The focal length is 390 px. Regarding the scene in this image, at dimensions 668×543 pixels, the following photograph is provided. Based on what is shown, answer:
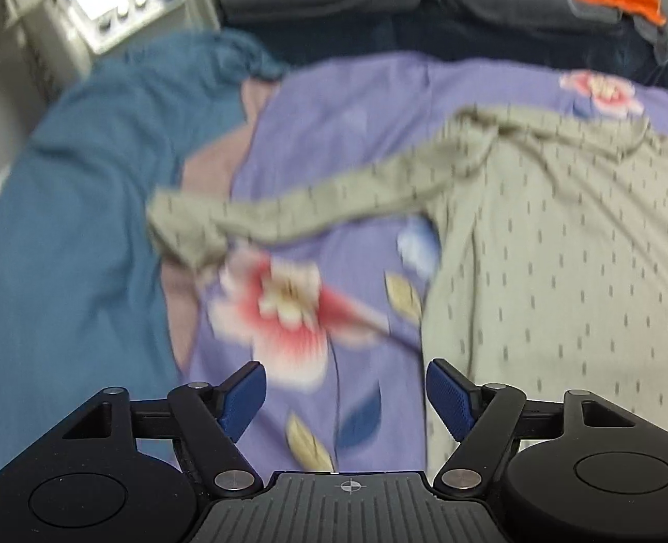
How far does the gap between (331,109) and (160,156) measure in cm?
22.9

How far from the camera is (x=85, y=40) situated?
52.0cm

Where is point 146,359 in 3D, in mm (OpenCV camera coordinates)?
(-154, 71, 284)

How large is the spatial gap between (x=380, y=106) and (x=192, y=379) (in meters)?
0.395

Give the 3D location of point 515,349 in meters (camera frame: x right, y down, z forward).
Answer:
(0.147, 0.063, 0.285)

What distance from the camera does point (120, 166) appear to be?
0.403 m

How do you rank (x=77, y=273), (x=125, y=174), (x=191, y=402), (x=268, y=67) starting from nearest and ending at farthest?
(x=191, y=402) → (x=77, y=273) → (x=125, y=174) → (x=268, y=67)

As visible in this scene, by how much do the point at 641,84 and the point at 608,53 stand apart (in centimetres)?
15.4

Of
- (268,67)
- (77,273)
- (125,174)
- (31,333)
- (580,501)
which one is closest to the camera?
(580,501)

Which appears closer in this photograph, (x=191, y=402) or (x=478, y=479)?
(x=478, y=479)

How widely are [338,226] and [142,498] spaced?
0.340m

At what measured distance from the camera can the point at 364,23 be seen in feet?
2.868

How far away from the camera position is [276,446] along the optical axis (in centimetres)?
25.5

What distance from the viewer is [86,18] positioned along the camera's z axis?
508mm

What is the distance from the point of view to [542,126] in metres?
0.410

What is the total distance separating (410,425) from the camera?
0.884ft

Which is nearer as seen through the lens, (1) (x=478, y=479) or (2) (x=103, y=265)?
(1) (x=478, y=479)

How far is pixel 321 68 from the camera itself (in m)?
0.524

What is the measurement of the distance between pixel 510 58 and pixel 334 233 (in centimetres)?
78.3

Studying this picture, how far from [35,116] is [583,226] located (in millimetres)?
1114

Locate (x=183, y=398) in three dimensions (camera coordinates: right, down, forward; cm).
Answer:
(-4.0, 3.3, 9.3)

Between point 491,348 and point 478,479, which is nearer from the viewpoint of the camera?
point 478,479

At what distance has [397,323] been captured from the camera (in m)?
0.312
